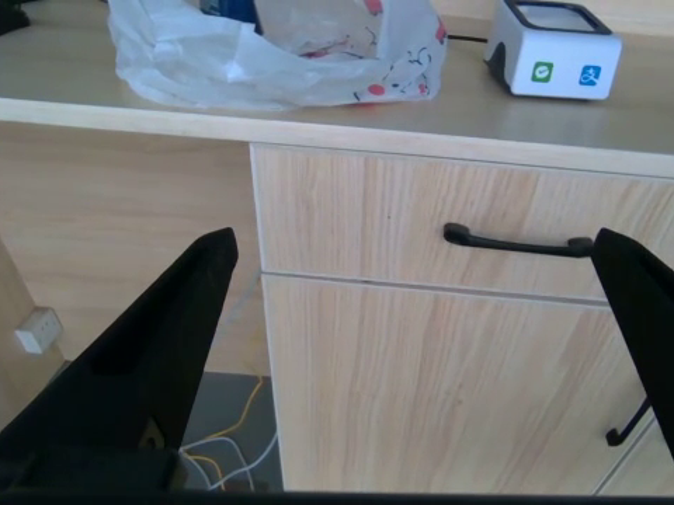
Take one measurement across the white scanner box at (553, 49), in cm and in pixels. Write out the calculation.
Actual size ≈ 12.6 cm
Endpoints: (487, 45), (620, 54)
Size in the image = √((620 - 487)² + (54 - 45)²) = 133 px
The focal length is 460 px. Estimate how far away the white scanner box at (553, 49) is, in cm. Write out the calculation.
Depth = focal length · actual size / size in the image = 460 · 12.6 / 133 = 43.6 cm
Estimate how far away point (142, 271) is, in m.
1.06
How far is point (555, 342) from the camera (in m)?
0.48
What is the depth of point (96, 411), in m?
0.07
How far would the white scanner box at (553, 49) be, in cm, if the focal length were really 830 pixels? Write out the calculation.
Depth = focal length · actual size / size in the image = 830 · 12.6 / 133 = 78.6 cm
